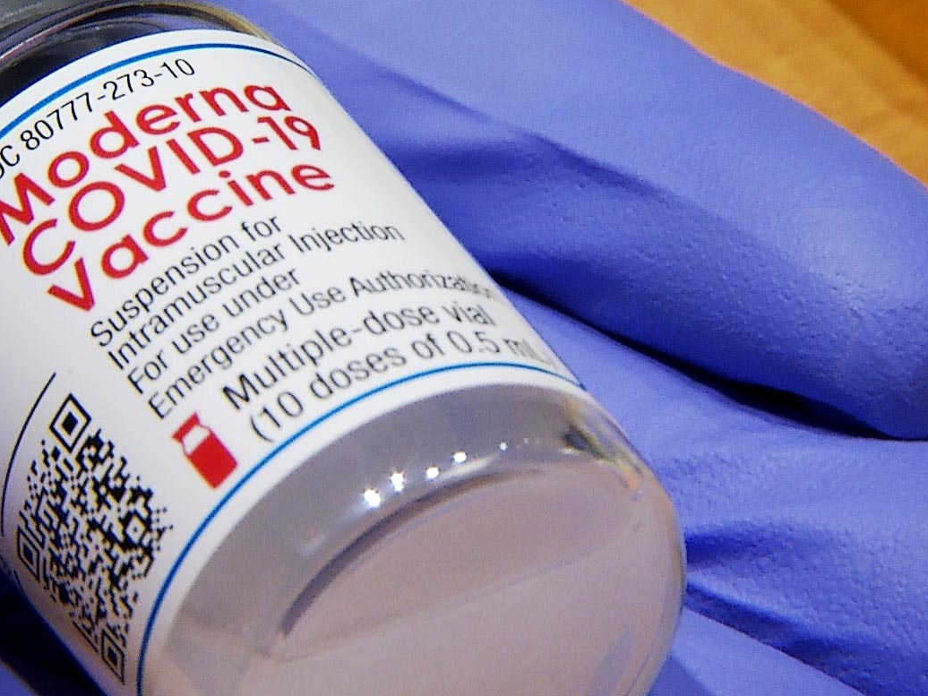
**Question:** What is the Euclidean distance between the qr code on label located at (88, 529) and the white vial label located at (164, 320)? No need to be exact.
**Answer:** About 1 centimetre, straight-line.

